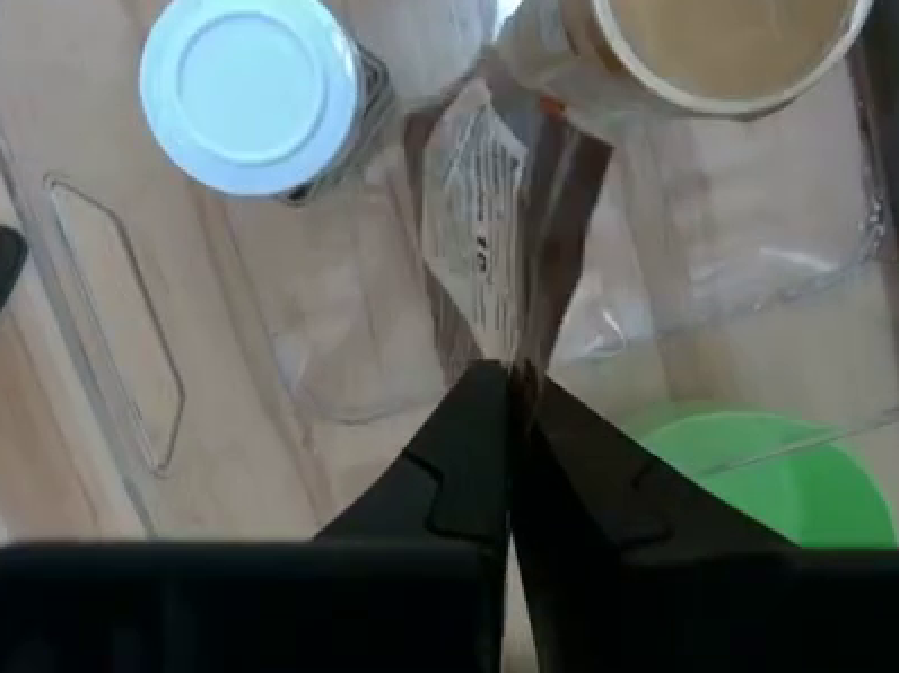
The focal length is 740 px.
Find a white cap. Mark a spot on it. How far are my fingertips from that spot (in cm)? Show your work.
Where the fingertips would meet: at (513, 396), depth ≈ 10.9 cm
White cap: at (251, 59), depth ≈ 14.9 cm
Forward = object depth − fingertip depth = 14.9 − 10.9 = 4.0 cm
Right of the fingertips ≈ -4.9 cm
Down from the fingertips ≈ -6.2 cm
Distance = √(forward² + right² + down²) = √(4.0² + (-4.9)² + (-6.2)²) = 8.9 cm
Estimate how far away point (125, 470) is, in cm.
28.3
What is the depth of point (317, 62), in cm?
14.9
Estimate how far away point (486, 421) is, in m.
0.082
